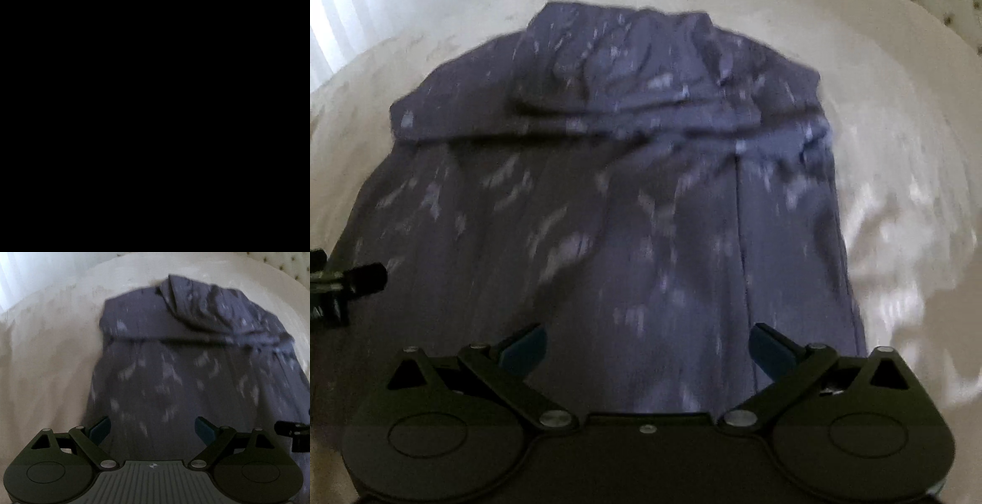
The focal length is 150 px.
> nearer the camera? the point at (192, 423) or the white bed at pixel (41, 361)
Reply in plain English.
The point at (192, 423).
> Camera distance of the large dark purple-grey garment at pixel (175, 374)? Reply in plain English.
Estimated at 22 centimetres.
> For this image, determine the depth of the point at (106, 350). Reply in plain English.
I'd say 25 centimetres.
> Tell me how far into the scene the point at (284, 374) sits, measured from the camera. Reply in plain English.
I'd estimate 23 centimetres.
